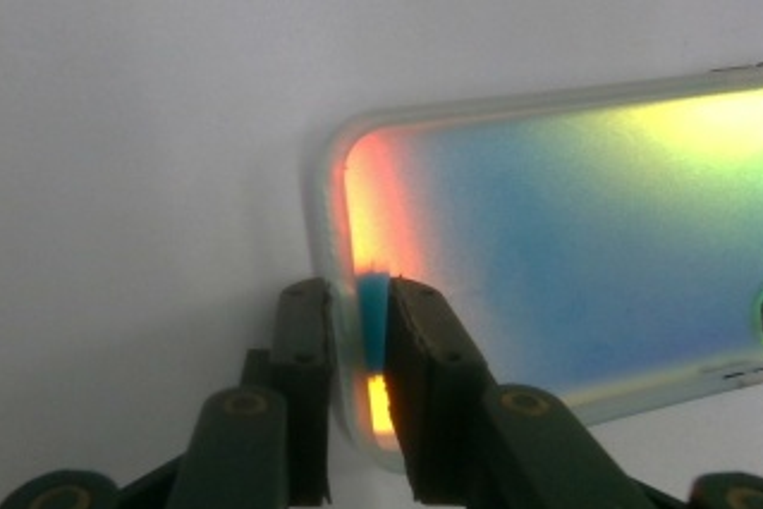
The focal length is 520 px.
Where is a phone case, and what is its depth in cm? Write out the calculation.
Location: (601, 211)
Endpoints: (560, 95), (600, 420)
Size in the image = sqrt((600 - 560)**2 + (420 - 95)**2) = 327 px
Actual size ~ 7.6 cm
Depth = focal length * actual size / size in the image = 520 * 7.6 / 327 = 12.1 cm
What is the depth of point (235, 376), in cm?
11.3
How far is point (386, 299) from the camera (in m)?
0.100
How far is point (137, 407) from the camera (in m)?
0.110
